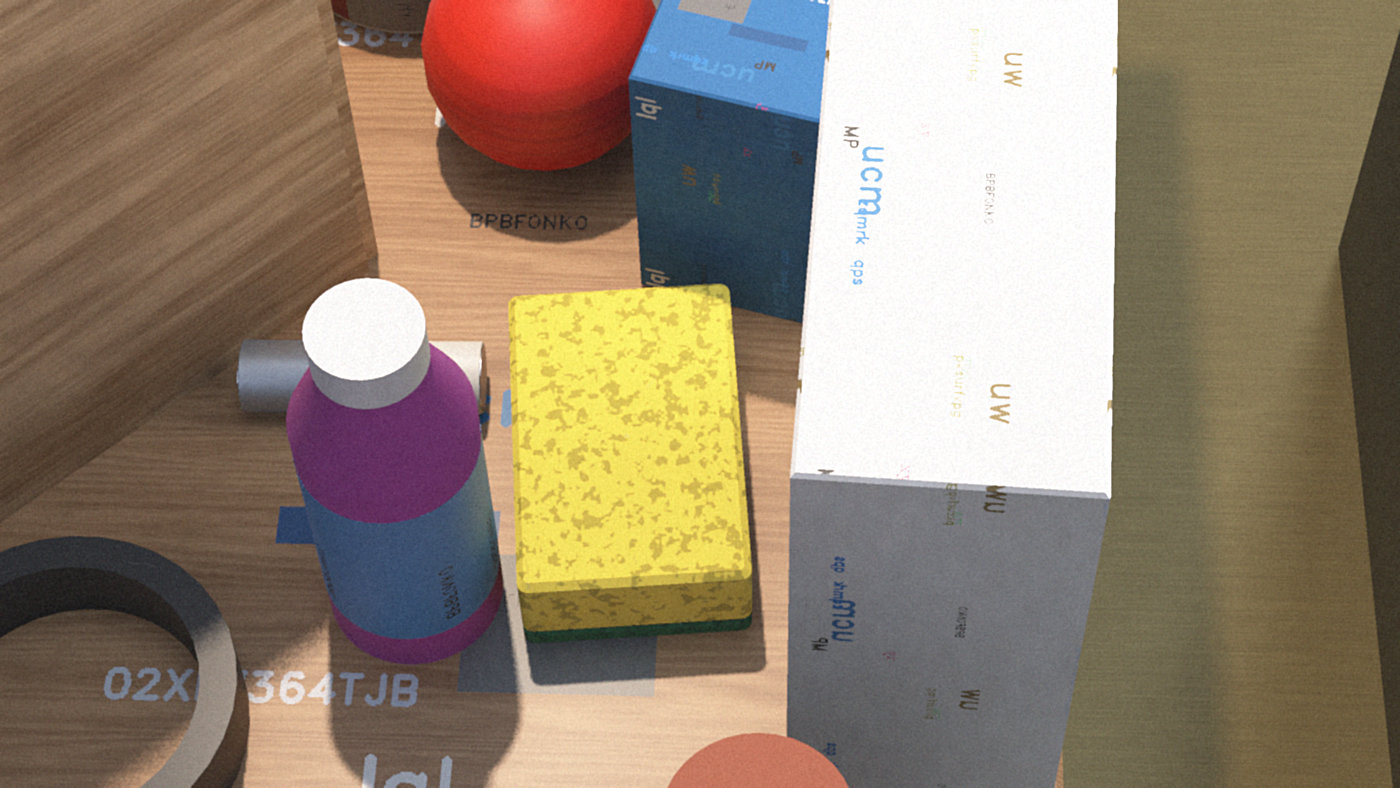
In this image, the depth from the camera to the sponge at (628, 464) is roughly 804 mm.
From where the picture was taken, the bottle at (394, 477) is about 729 mm away.
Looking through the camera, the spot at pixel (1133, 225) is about 1831 mm away.
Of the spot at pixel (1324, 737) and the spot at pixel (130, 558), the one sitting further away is the spot at pixel (1324, 737).
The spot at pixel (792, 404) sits 852 mm from the camera.
